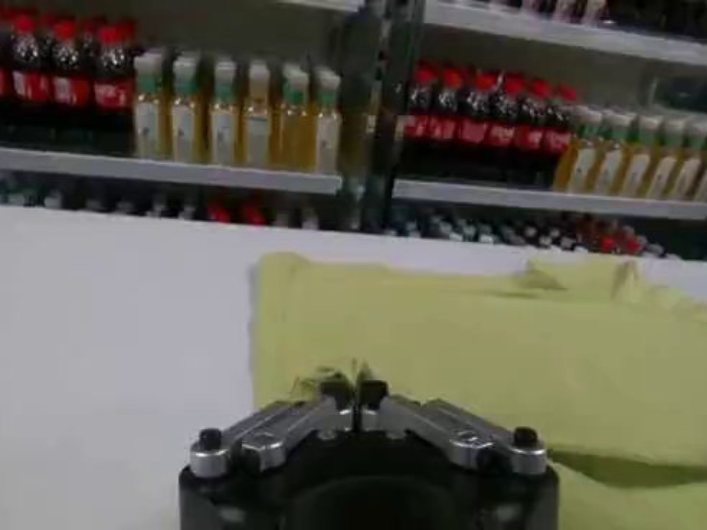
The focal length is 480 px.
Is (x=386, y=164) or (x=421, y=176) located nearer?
(x=386, y=164)

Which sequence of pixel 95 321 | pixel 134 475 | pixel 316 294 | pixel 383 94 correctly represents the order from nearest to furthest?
pixel 134 475 < pixel 95 321 < pixel 316 294 < pixel 383 94

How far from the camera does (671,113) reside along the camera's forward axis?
4.441 ft

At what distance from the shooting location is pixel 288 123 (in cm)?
100.5

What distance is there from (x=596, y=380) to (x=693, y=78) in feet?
4.755

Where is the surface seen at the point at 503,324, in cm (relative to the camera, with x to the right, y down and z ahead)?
(12.5, 5.0, 40.7)

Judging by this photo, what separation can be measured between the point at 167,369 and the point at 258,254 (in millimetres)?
190

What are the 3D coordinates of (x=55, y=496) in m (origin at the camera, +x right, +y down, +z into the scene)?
(-0.138, 0.107, 0.208)

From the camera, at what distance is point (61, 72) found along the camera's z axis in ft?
2.842

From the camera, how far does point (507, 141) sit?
1.123 metres

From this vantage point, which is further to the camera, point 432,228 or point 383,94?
point 432,228

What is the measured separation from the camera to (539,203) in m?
1.175

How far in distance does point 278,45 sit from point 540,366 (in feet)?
3.545

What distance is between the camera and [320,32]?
3.870 ft

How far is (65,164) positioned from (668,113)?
1507mm

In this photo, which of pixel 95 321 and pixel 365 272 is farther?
pixel 365 272

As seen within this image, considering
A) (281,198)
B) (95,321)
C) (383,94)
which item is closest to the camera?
(95,321)

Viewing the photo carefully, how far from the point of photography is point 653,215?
4.101 ft

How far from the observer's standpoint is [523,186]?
3.828 ft

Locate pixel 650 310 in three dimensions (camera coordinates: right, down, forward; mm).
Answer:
(283, 44, 470)

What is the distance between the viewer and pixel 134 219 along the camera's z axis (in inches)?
19.37

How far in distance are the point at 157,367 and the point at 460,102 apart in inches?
37.76

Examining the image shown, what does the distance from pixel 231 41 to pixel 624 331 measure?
1.094 meters
